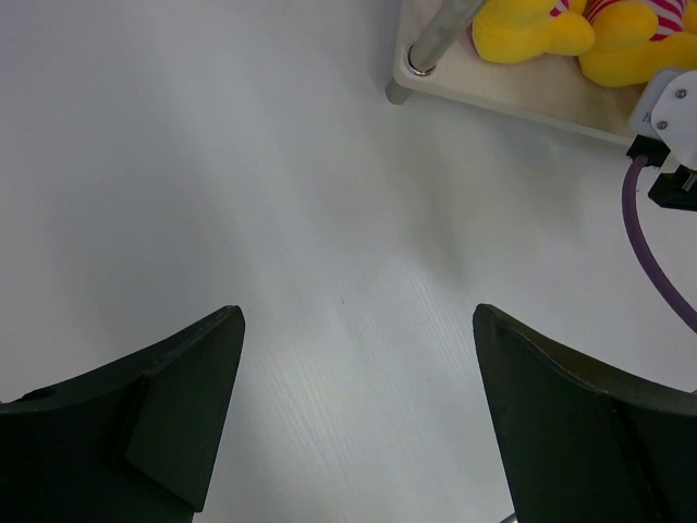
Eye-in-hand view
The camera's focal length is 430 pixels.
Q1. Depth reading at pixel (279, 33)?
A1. Estimated at 408 millimetres.

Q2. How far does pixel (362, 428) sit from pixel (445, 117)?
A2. About 326 millimetres, straight-line.

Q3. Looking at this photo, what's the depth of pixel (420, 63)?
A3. Looks like 360 millimetres.

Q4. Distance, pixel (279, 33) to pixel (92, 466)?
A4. Straight line: 426 millimetres.

